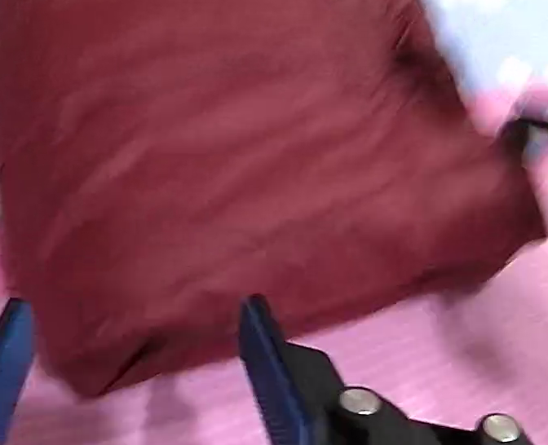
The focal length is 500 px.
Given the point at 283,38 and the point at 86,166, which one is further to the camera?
the point at 283,38

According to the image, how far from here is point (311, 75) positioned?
7.75 inches

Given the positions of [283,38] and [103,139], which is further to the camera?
[283,38]

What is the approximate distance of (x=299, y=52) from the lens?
20.1cm

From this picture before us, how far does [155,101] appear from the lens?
16.5 cm

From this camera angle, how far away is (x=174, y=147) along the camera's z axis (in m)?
0.16

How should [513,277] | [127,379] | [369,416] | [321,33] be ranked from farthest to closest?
[513,277] → [321,33] → [127,379] → [369,416]

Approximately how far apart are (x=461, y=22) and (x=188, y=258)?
0.43 m

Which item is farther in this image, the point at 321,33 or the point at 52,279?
the point at 321,33

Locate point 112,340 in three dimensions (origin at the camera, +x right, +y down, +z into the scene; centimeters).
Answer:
(-4.6, 3.5, 13.8)

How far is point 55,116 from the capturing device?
156mm

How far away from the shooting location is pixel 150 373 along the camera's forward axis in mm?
177

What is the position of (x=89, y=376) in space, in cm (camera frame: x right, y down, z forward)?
(-6.1, 5.5, 15.8)

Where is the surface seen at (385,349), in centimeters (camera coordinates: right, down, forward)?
(5.3, 5.8, 22.3)

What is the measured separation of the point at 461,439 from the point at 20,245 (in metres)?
0.15

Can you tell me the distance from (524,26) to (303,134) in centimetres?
47.4

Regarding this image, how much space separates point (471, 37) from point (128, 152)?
0.41 m

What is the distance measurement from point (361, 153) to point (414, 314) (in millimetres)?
96

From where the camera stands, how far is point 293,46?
20.1 cm

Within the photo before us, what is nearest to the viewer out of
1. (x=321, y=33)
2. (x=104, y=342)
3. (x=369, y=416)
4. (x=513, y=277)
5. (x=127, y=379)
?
(x=369, y=416)

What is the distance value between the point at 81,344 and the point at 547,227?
220mm

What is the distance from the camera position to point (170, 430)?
173 millimetres

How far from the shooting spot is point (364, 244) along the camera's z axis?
0.569ft
